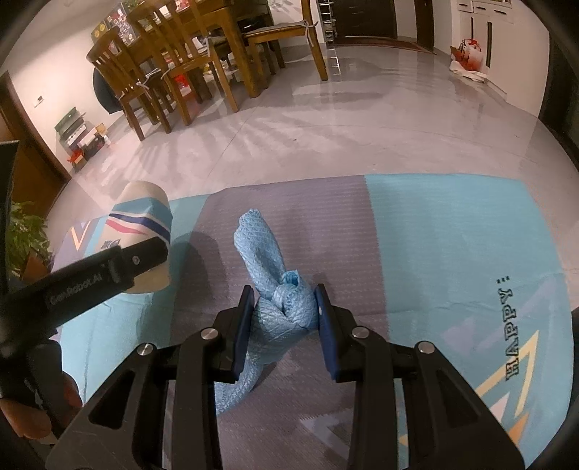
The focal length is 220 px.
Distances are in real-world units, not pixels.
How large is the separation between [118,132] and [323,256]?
3114 millimetres

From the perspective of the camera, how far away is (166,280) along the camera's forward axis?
15.1 cm

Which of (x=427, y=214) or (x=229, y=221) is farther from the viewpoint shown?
(x=229, y=221)

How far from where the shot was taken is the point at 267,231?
135 millimetres

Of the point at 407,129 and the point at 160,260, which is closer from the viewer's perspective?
the point at 160,260

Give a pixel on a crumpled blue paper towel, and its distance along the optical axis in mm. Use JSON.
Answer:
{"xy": [272, 288], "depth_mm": 110}

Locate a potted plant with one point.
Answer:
[22, 235]

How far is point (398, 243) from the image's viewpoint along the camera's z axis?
6.17 inches

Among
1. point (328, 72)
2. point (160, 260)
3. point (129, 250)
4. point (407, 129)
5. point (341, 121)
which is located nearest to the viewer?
point (129, 250)

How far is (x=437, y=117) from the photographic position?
2.566 feet

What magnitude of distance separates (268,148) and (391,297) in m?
0.817

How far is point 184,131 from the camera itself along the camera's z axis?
3.912 ft

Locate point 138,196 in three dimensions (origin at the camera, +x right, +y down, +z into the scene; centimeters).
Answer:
(-12.7, -3.2, 15.7)

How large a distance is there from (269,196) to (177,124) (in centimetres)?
154.3

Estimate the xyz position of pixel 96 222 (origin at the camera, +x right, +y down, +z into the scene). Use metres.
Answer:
(-0.349, -0.022, 0.295)

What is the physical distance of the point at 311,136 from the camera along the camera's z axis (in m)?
0.832

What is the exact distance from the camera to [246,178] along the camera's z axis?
760 millimetres

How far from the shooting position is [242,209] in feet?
0.690

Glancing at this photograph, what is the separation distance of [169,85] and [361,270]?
149.2 cm
